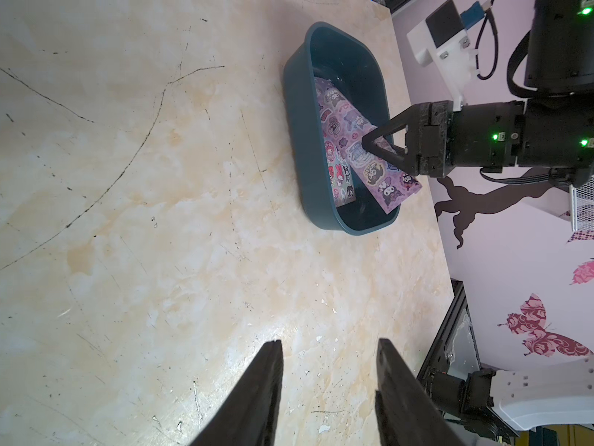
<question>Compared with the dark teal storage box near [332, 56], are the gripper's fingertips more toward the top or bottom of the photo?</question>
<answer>bottom</answer>
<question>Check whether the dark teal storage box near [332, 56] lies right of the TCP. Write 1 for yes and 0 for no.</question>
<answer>1</answer>
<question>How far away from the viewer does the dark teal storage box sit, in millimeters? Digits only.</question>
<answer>356</answer>
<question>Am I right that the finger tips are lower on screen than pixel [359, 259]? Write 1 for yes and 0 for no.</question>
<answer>1</answer>
